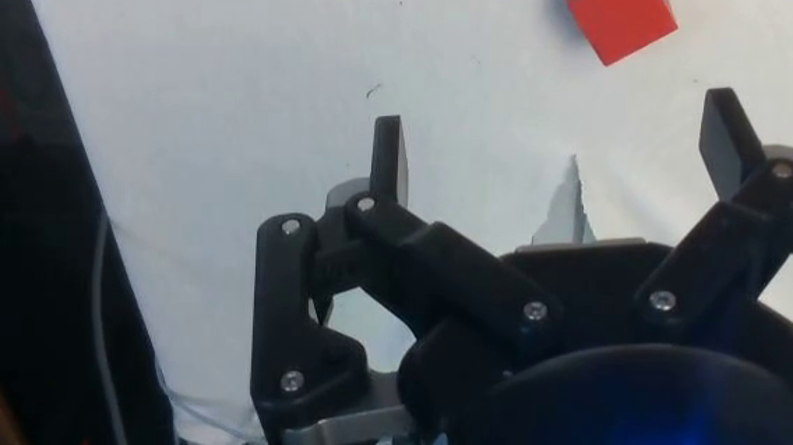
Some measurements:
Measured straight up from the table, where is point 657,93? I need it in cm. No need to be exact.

0

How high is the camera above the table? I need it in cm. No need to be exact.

53

